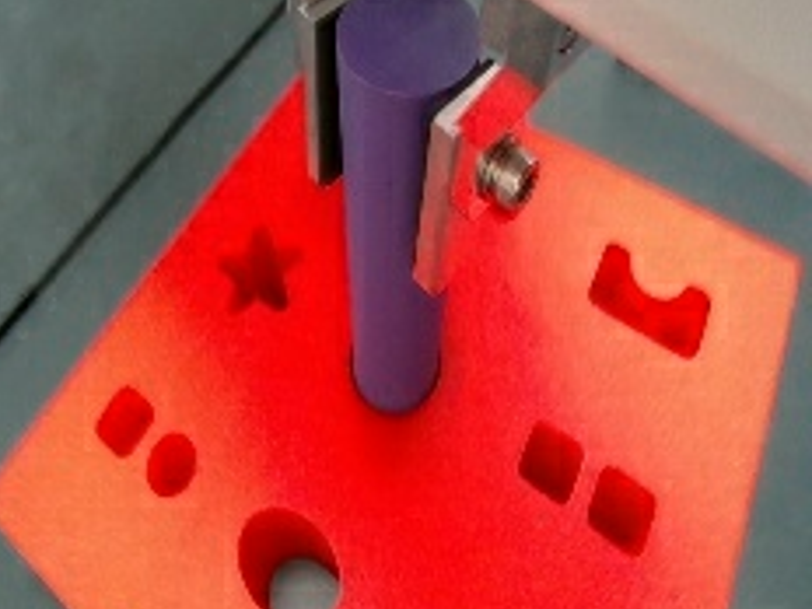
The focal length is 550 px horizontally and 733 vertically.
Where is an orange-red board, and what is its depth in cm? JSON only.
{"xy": [554, 540], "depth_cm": 18.0}
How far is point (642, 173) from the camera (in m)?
0.305
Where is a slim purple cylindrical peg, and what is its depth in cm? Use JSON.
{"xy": [407, 47], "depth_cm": 11.8}
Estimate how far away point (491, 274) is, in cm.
22.4
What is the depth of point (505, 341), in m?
0.211
